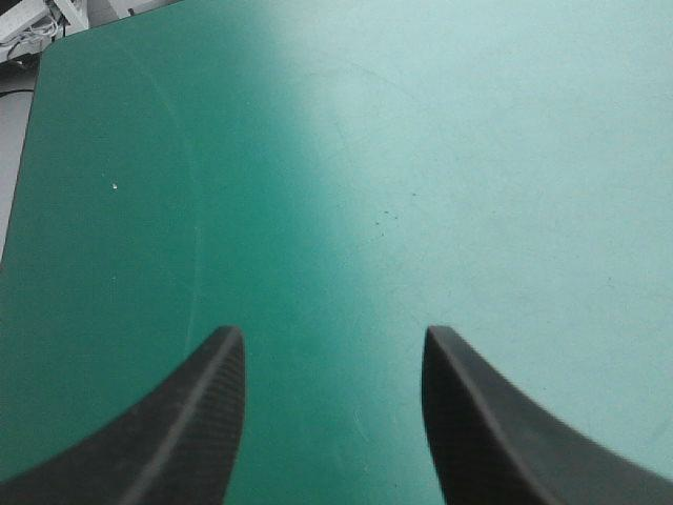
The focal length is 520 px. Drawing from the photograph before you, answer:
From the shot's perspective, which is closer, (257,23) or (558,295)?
(558,295)

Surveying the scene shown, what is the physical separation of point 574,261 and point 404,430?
18.0 centimetres

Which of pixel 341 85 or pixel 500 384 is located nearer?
pixel 500 384

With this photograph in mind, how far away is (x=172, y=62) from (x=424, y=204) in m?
0.37

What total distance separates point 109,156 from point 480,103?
1.270 ft

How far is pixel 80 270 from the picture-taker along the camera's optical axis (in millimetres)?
482

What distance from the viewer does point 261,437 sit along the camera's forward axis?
368mm

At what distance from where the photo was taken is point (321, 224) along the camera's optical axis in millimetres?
459

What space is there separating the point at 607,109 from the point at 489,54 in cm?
13.0

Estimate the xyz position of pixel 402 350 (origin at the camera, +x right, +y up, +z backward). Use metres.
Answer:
(0.051, -0.092, -0.383)

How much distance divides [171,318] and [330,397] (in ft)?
0.50

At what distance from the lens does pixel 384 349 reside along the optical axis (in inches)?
15.20

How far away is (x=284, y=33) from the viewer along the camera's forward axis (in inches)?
24.52

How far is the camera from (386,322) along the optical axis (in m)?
0.40

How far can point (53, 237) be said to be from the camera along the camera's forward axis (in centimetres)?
51.2

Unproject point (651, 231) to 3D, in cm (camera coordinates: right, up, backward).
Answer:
(24.1, -0.4, -39.8)

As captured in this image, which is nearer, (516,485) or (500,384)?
(516,485)

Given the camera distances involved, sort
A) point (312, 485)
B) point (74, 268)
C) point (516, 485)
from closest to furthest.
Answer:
point (516, 485) < point (312, 485) < point (74, 268)

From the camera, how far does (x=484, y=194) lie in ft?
1.46

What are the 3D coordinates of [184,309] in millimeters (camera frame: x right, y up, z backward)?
(-124, -70, -437)

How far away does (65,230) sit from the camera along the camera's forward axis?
51.3 cm

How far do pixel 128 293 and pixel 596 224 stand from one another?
39.2cm

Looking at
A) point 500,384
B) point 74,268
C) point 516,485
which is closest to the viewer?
point 516,485
